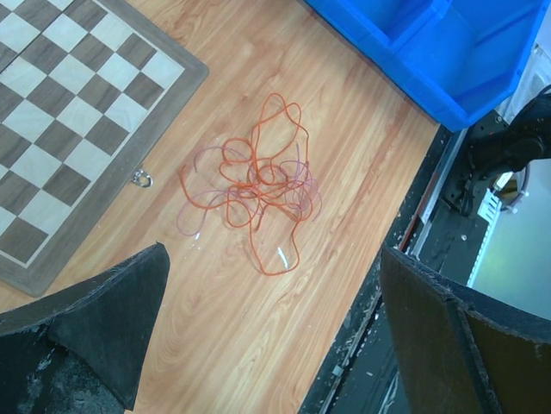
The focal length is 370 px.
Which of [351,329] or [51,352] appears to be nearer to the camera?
[51,352]

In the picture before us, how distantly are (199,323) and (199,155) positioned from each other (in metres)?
0.185

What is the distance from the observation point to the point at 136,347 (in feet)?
0.378

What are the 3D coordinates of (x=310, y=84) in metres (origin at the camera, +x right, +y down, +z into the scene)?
(0.047, -0.164, 0.498)

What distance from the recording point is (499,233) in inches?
23.33

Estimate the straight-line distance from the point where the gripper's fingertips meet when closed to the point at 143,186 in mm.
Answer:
286

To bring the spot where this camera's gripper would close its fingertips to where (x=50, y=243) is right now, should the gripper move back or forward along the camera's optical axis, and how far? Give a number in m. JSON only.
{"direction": "forward", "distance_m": 0.187}

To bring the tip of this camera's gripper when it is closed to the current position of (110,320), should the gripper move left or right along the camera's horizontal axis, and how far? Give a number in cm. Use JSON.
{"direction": "left", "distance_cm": 4.2}

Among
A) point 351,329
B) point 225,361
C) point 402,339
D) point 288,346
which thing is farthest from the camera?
point 351,329

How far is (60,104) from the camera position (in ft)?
1.162

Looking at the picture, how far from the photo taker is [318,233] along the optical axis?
471 mm

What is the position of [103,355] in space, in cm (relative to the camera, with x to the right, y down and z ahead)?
(-4.4, 3.8, 9.3)

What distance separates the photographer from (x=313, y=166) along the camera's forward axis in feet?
1.582

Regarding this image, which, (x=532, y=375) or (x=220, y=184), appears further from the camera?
(x=220, y=184)

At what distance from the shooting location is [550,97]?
48.0 centimetres

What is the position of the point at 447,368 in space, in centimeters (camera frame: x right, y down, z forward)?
(4.3, 4.0, 9.2)

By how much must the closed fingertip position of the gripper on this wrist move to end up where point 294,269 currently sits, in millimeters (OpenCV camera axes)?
(24, 57, 302)

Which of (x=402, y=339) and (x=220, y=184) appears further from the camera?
(x=220, y=184)

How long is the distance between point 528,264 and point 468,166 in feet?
0.654

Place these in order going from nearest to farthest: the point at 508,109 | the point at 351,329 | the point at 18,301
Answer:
the point at 18,301 < the point at 351,329 < the point at 508,109

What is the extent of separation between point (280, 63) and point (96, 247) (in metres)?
0.314

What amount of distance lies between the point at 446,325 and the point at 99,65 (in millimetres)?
395

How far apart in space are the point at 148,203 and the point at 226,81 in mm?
176

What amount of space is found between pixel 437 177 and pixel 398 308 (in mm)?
487

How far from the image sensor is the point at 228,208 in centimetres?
43.1

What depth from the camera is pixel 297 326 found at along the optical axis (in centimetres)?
44.3

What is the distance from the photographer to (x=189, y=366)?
1.279 ft
